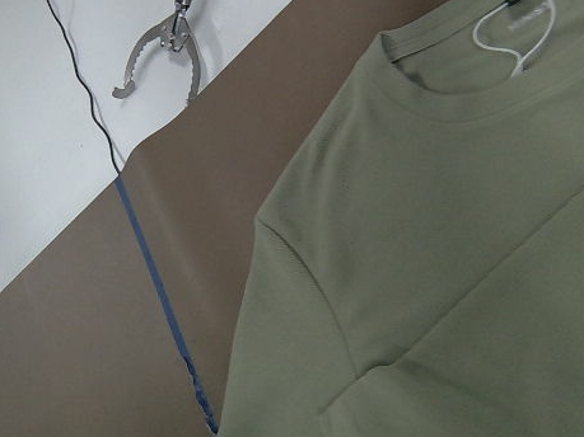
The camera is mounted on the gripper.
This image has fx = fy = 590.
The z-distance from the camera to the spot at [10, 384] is six hundred sixty-one millimetres.
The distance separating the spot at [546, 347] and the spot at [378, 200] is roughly one hundred forty-one millimetres.
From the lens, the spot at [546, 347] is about three hundred sixty millimetres away.
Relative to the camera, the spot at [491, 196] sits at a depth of three hundred eighty-three millimetres.
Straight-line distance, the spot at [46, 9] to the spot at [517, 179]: seven hundred eighty millimetres.
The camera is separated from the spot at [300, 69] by four hundred seventy-five millimetres.
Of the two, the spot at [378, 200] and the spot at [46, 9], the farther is the spot at [46, 9].
